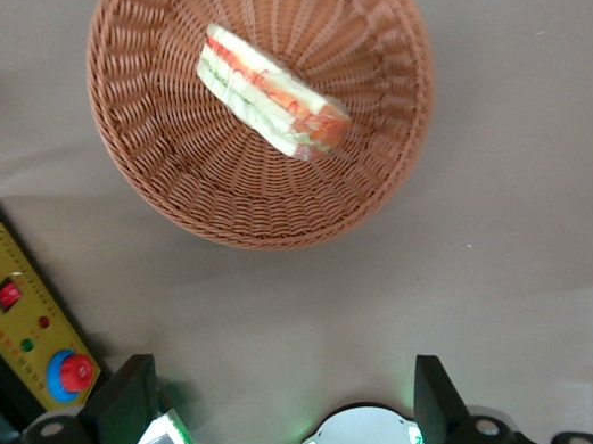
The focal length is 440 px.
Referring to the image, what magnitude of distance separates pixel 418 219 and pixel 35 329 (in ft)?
1.436

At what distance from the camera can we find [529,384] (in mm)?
624

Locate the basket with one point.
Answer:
(171,187)

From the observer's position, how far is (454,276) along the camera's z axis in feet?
1.749

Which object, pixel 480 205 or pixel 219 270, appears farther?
pixel 219 270

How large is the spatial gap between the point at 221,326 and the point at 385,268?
0.725 feet

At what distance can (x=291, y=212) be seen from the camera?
461 mm

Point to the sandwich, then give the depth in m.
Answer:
(271, 92), 0.332 m

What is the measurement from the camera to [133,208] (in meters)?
0.492

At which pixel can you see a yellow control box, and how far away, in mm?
[17, 323], 471 mm

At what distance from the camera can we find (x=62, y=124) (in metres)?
0.448

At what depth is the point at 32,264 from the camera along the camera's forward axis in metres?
0.525

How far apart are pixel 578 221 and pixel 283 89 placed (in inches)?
15.46

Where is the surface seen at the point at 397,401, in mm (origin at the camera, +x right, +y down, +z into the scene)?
(149, 264, 640)

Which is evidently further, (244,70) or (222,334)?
(222,334)

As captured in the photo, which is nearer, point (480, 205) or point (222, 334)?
point (480, 205)

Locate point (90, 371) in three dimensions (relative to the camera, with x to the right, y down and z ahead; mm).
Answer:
(-242, 177, 533)

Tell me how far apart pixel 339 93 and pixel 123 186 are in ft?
0.812

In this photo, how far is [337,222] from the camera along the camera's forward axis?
43.6 cm

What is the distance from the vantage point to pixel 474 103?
1.421 feet
